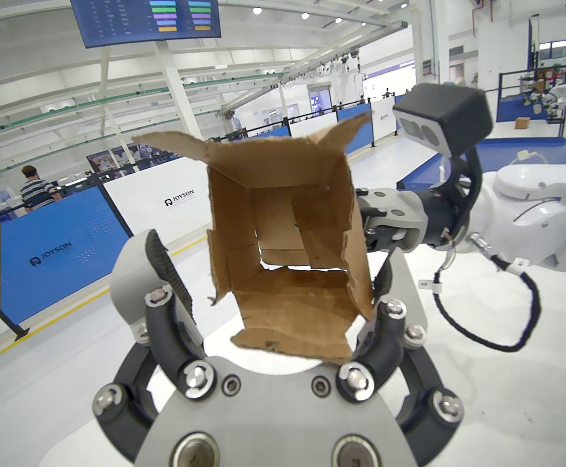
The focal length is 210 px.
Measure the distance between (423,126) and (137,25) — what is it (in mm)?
3201

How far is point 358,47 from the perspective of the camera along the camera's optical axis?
554.9 cm

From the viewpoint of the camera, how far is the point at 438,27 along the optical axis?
14.070ft

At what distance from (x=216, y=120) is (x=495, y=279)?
616.9 cm

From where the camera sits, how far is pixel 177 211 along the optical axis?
2926 millimetres

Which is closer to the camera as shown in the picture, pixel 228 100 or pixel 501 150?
pixel 501 150

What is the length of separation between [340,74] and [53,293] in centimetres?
766.2

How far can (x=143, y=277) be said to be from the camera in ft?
0.265

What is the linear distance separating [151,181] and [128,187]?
26.2 cm

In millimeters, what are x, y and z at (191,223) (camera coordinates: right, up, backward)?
(-1230, 219, -3108)

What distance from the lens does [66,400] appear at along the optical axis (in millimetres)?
1242

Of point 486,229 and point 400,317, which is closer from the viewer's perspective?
point 400,317

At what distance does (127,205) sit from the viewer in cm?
252.9

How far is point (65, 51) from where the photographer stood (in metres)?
3.093

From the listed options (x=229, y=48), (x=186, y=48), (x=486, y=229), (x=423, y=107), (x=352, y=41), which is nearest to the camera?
(x=423, y=107)

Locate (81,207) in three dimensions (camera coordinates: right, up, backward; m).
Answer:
(-2.149, 0.343, -2.241)

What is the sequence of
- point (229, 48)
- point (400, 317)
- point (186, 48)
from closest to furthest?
point (400, 317) < point (186, 48) < point (229, 48)

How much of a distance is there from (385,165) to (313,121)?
1.628m

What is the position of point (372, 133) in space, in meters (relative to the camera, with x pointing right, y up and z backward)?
(2.327, 2.523, -4.981)

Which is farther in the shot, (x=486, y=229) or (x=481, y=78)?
(x=481, y=78)

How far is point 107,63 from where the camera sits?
3.500 meters

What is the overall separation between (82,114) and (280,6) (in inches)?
182.30

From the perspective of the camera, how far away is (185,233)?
307.5cm
